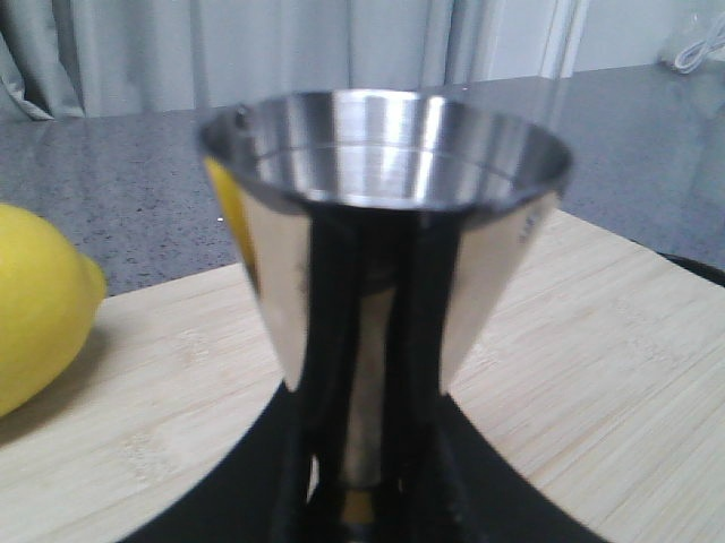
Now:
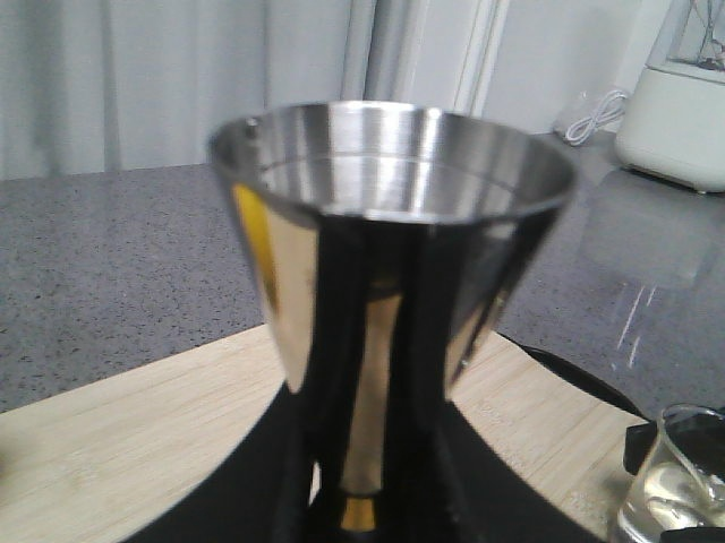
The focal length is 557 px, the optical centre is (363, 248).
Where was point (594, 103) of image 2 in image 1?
[706, 26]
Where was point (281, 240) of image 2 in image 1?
moved
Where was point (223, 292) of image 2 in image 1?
hidden
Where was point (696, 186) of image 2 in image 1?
out of view
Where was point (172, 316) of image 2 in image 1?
hidden
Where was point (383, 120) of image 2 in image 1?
moved
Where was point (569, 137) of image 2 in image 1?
[678, 65]
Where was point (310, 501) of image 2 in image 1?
on the gripper
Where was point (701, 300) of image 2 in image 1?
out of view
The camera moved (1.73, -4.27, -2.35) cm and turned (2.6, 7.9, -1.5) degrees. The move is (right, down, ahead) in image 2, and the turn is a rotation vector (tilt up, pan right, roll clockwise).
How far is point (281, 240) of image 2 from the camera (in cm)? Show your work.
Match in image 1: it moved, so can't triangulate
Depth ≈ 5.8 cm
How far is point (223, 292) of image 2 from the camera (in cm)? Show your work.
Match in image 1: hidden, so can't triangulate
Depth ≈ 39.2 cm
